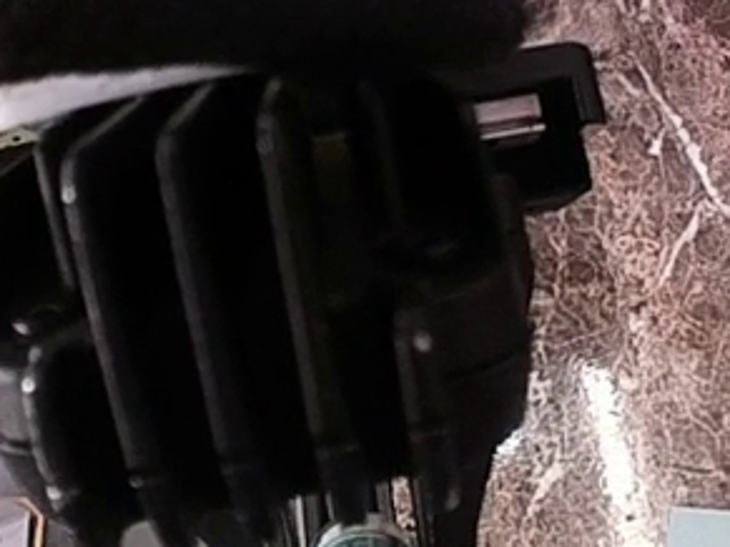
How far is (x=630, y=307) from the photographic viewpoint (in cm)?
34.9

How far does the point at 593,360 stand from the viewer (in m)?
0.35

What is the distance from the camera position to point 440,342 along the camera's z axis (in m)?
0.04

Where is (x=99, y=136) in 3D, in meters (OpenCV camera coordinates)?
(-0.014, -0.007, 0.042)

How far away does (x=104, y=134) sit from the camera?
4.2 centimetres

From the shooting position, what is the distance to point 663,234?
0.35 metres

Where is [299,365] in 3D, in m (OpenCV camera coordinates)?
(-0.003, 0.005, 0.045)

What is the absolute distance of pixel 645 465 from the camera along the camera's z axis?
1.050ft

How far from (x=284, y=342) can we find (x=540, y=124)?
0.10 metres

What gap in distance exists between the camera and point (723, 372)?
1.021 ft

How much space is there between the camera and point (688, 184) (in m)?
0.35

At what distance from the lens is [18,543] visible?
0.60 m

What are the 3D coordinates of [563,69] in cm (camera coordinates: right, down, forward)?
(3.0, -3.1, 12.5)

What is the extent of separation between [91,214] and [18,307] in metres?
0.01

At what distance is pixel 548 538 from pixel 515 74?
0.854 ft
